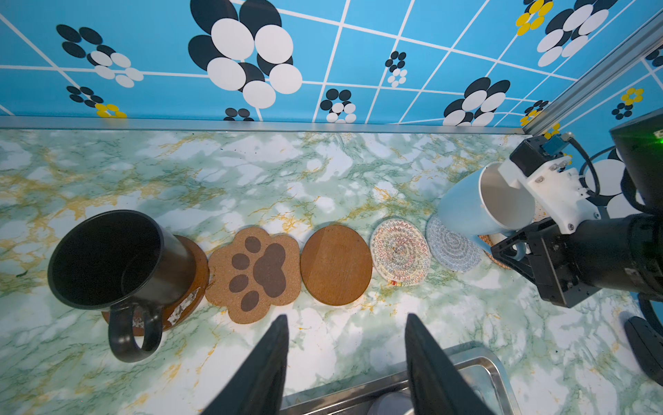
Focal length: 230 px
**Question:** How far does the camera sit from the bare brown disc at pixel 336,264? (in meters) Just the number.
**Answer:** 0.348

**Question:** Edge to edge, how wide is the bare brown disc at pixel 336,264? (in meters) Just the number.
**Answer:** 0.111

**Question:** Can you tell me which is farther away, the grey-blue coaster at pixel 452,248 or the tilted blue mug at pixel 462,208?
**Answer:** grey-blue coaster

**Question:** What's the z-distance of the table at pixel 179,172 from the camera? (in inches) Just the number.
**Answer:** 14.2

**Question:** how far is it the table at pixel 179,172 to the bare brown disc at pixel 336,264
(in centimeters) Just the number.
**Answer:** 27.8

